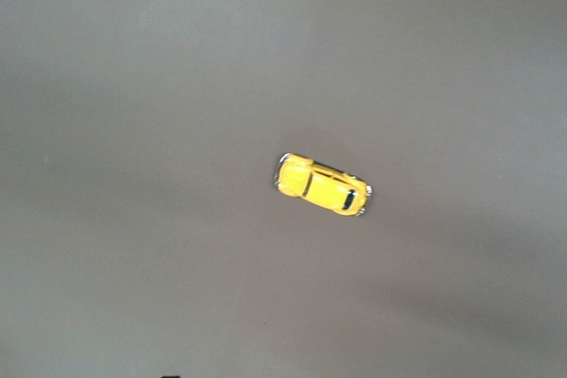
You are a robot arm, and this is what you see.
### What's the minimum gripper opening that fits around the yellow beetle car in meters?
Approximately 0.046m

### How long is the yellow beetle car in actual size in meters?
Approximately 0.112m

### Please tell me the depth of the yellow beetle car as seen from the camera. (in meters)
Approximately 0.446m

